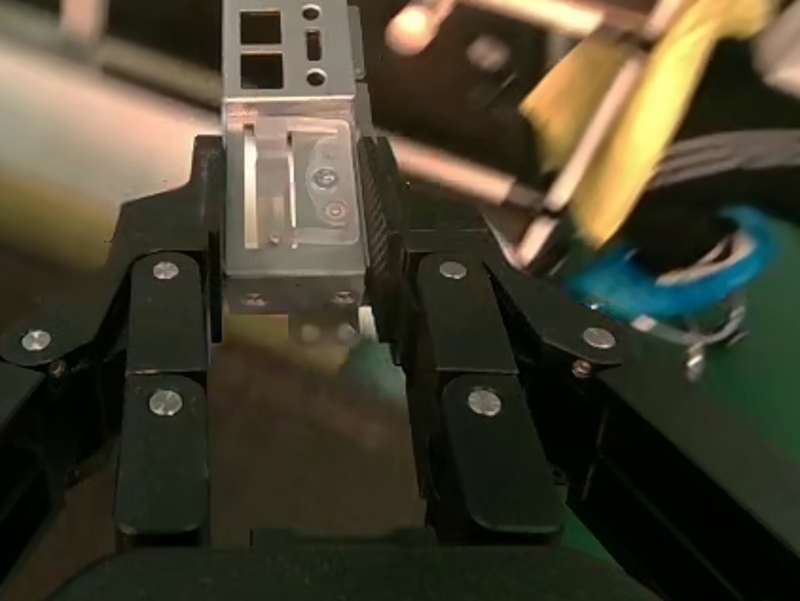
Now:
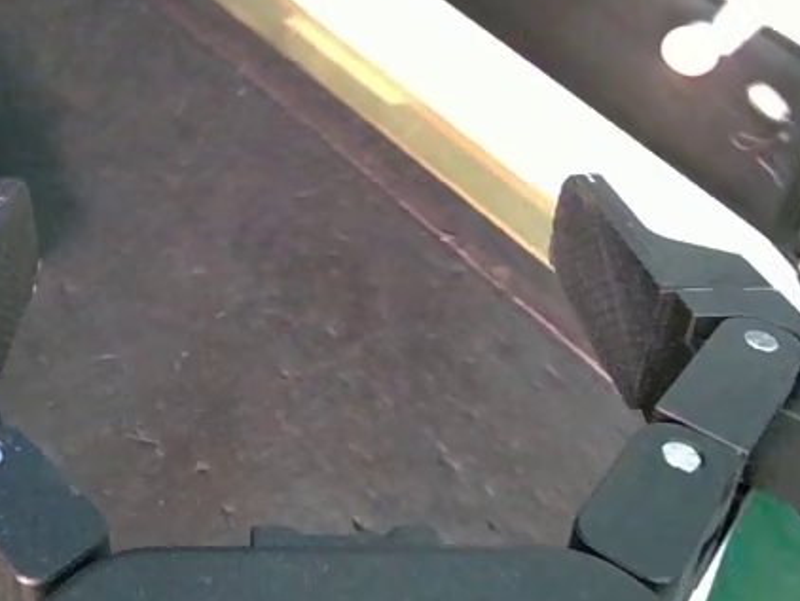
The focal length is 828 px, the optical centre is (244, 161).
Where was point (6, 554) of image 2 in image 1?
on the gripper
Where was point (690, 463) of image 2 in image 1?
on the gripper
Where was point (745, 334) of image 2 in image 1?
on the gripper
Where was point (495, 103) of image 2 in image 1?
hidden
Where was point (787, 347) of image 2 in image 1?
on the gripper
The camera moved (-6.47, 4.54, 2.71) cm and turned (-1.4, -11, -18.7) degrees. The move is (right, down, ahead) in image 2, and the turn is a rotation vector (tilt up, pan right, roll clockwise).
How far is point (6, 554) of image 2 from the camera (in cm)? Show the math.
In image 1: it moves with the camera, so can't triangulate
Depth ~ 7.4 cm
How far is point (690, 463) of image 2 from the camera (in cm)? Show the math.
In image 1: it moves with the camera, so can't triangulate
Depth ~ 8.3 cm
